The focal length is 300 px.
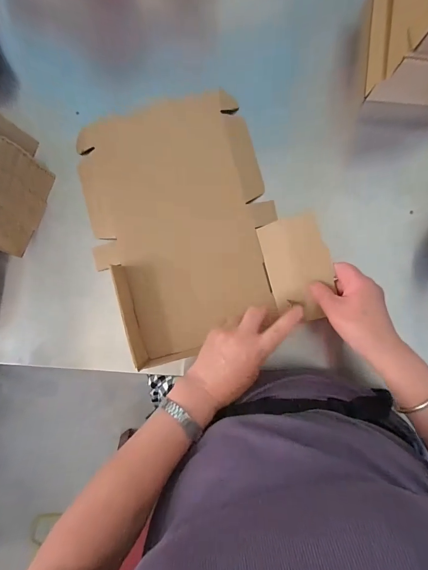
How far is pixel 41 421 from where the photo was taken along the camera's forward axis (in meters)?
1.323

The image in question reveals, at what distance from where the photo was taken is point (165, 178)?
1.581ft

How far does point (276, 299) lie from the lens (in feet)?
1.389

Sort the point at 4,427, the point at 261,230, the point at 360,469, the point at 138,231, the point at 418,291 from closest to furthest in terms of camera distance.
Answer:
the point at 360,469 → the point at 261,230 → the point at 138,231 → the point at 418,291 → the point at 4,427

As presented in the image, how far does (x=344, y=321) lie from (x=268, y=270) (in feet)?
0.421

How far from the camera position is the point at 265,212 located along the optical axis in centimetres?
45.1

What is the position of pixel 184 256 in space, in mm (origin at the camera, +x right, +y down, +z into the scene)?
(-50, -49, 513)

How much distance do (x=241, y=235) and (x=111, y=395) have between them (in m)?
1.238

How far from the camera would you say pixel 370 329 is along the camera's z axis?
1.063ft

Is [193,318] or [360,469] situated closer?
[360,469]

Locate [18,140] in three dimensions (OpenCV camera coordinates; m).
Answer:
(-0.284, -0.210, 0.441)

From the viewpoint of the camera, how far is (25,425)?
130.0 cm

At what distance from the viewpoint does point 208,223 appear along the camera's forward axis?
1.700ft

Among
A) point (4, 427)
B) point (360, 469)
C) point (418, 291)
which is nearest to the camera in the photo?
point (360, 469)

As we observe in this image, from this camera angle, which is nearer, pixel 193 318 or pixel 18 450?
pixel 193 318

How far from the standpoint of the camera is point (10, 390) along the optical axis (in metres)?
1.274

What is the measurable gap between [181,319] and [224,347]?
174 mm

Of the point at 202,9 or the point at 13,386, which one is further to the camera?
the point at 13,386

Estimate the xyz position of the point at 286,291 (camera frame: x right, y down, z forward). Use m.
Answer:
(0.099, 0.009, 0.413)

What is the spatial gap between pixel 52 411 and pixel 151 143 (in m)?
1.328

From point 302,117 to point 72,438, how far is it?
155.9cm

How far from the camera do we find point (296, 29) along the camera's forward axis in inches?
30.60

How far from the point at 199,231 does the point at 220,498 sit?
0.378 m
